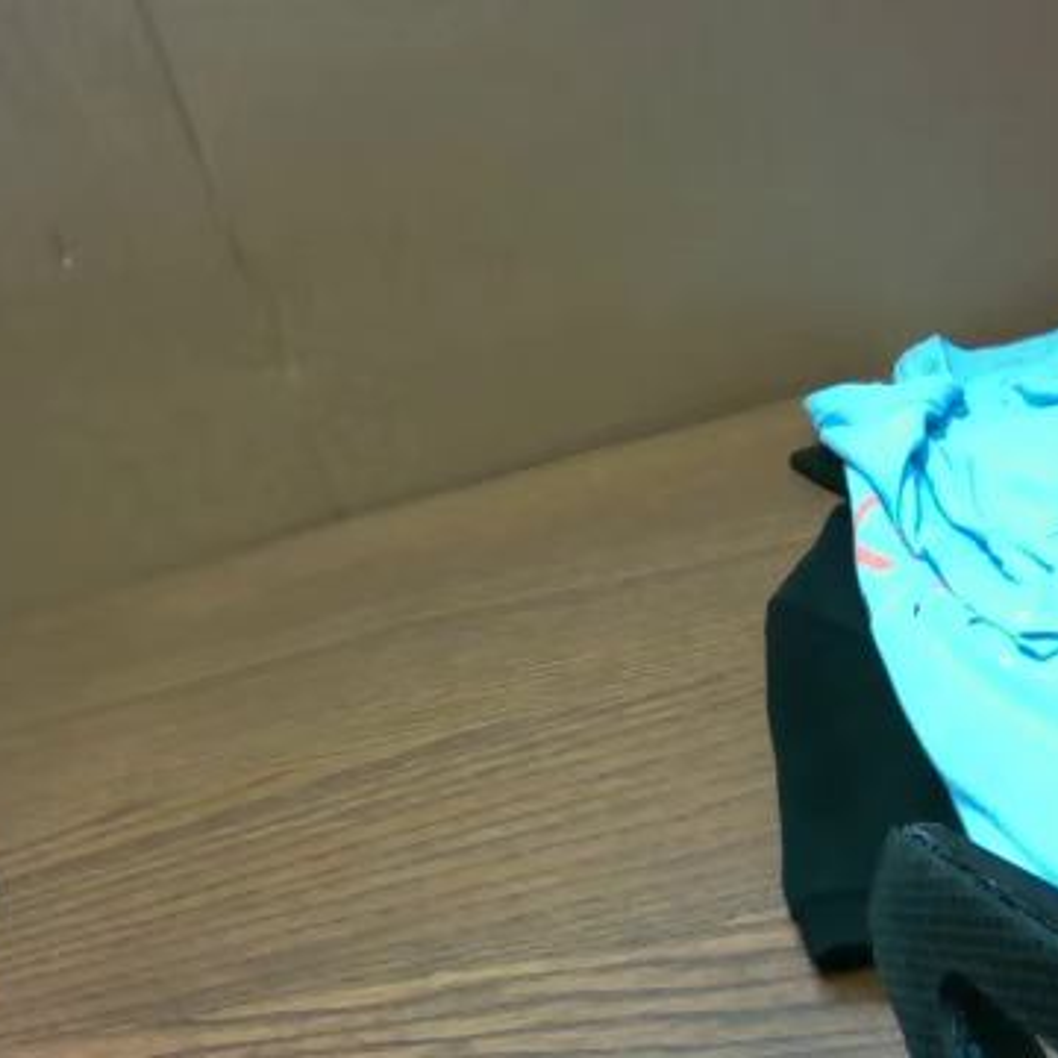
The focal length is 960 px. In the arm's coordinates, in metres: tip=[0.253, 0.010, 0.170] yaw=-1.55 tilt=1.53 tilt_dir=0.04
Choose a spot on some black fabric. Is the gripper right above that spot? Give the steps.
Black fabric: pixel (856, 777)
Spot straight below the gripper: below the image
Error right in the image ≈ 0.091 m
Error up in the image ≈ 0.175 m
Image right, in the arm's axes = (cos(yaw), sin(yaw)) = (cos(-1.55), sin(-1.55)) = (0.021, -1.000)
Image up, in the arm's axes = (-sin(yaw), cos(yaw)) = (1.000, 0.021)
Move = error right × image right + error up × image up = 0.091 × (0.021, -1.000) + 0.175 × (1.000, 0.021) = (0.177, -0.087) m
New position = tip + move = (0.253, 0.010) + (0.177, -0.087) = (0.430, -0.077) m
Length of the move = √(0.177² + (-0.087)²) = 0.197 m
Lined up (within 0.02 m)? 0.197 ≥ 0.02, so no
